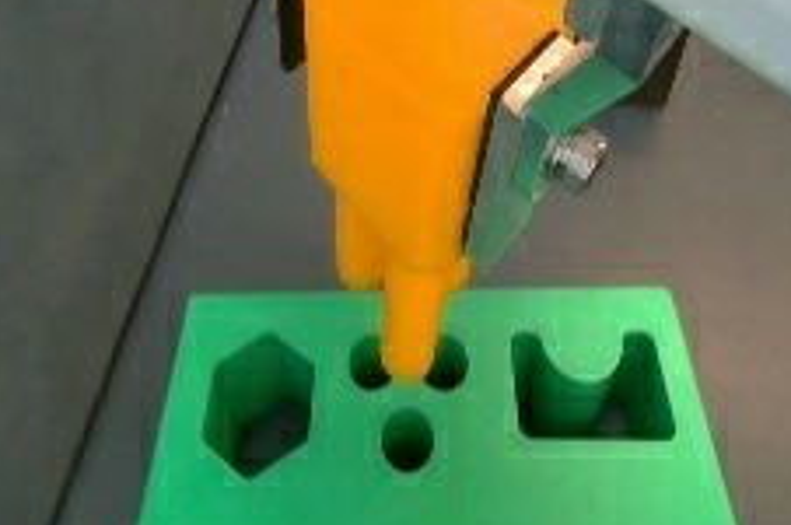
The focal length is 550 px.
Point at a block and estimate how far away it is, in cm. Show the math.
Pixel: (551, 488)
Endpoints: (148, 486), (722, 486)
Size in the image = 722 − 148 = 574 px
Real size ≈ 22.9 cm
Depth = focal length × real size / size in the image = 550 × 22.9 / 574 = 21.9 cm
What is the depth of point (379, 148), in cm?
13.7
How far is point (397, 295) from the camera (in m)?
0.169
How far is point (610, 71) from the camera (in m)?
0.095
